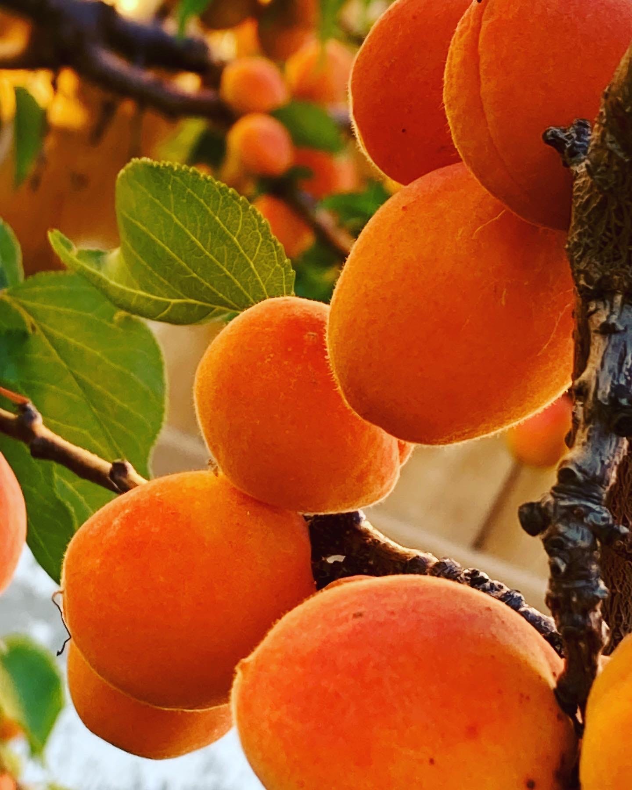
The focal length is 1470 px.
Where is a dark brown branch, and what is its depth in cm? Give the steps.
Location: (389, 559)
Edges: (310, 533), (554, 626)
Size in the image = √((554 - 310)² + (626 - 533)²) = 261 px
Physical size ≈ 5.0 cm
Distance = focal length × physical size / size in the image = 1470 × 5.0 / 261 = 28.2 cm
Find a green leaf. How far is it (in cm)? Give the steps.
Location: (181, 249)
Edges: (51, 232), (291, 265)
Size in the image = √((291 - 51)² + (265 - 232)²) = 242 px
Physical size ≈ 5.5 cm
Distance = focal length × physical size / size in the image = 1470 × 5.5 / 242 = 33.4 cm
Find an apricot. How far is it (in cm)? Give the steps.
Location: (451, 315)
Edges: (434, 443), (465, 168)
Size in the image = √((465 - 434)² + (443 - 168)²) = 277 px
Physical size ≈ 4.6 cm
Distance = focal length × physical size / size in the image = 1470 × 4.6 / 277 = 24.4 cm
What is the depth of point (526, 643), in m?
0.222
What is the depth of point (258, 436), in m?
0.278
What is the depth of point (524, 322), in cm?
24.1
